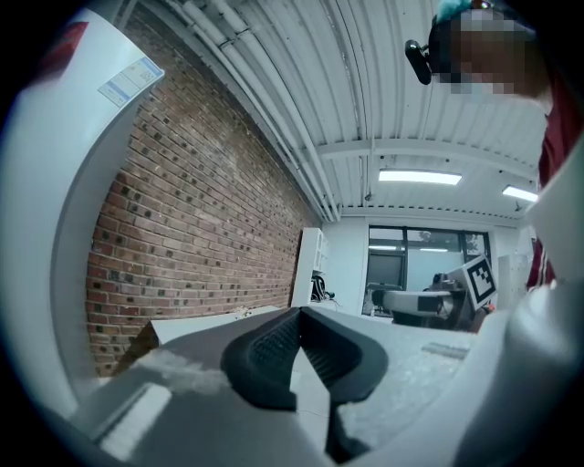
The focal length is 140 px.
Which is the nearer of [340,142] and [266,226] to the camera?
[266,226]

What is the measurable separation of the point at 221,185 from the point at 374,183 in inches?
86.78

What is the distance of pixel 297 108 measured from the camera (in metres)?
1.244

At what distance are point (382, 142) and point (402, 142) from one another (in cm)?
25.1

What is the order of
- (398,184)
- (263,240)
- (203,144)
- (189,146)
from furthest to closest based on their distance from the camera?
(398,184) > (263,240) > (203,144) > (189,146)

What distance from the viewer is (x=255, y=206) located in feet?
4.134

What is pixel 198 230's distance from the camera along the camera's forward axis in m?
0.787

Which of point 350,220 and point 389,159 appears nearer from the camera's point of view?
point 389,159

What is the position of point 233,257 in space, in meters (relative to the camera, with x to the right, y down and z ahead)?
(-0.505, 0.177, 1.056)

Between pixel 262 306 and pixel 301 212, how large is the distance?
1499 mm

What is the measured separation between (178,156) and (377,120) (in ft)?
6.257

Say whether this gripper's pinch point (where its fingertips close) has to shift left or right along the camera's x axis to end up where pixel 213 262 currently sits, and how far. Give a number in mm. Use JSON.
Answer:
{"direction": "left", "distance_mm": 593}

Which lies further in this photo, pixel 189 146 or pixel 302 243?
pixel 302 243

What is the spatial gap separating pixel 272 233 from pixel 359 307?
2352mm

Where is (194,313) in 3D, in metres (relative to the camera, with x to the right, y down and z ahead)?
(-0.677, 0.523, 0.734)

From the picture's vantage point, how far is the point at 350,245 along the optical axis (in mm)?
2929

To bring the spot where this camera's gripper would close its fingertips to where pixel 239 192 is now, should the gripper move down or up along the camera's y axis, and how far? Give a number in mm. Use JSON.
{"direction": "up", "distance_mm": 417}

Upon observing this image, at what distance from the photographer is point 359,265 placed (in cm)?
273.0

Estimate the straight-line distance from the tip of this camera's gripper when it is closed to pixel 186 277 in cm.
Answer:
93.6

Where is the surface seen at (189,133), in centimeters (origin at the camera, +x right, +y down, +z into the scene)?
(-67.7, -65.7, 62.7)

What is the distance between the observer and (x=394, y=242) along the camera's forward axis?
2803 millimetres

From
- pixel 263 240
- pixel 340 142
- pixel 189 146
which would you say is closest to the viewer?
pixel 189 146

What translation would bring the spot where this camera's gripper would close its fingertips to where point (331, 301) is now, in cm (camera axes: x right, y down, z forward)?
(60.9, 105.9, 205.3)

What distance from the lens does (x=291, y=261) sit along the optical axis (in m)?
1.968

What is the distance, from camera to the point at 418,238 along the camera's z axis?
2596 mm

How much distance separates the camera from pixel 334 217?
303.5 centimetres

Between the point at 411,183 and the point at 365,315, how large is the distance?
2.790 m
